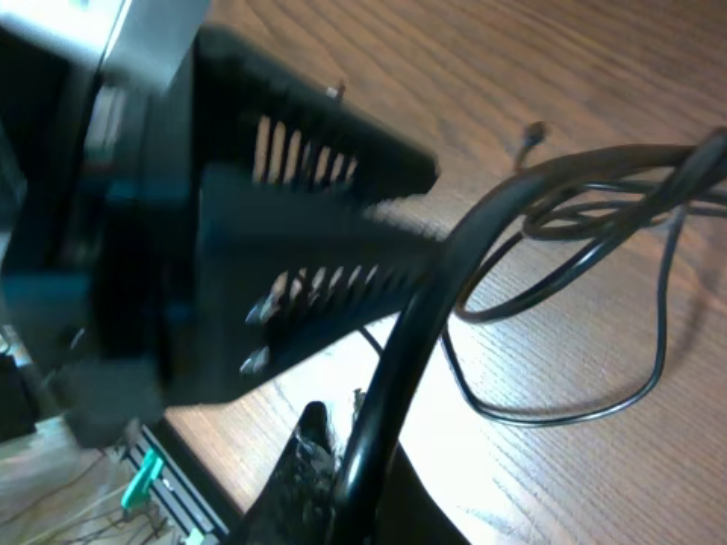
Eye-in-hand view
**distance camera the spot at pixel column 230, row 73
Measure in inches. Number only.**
4.8

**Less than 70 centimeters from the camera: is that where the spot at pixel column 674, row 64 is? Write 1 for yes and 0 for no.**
1

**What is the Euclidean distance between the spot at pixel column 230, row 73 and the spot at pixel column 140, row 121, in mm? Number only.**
35

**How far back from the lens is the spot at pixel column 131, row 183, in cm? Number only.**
8.9

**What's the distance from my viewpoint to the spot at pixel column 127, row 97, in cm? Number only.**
9.7

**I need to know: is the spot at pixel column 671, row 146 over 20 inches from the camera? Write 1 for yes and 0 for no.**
0

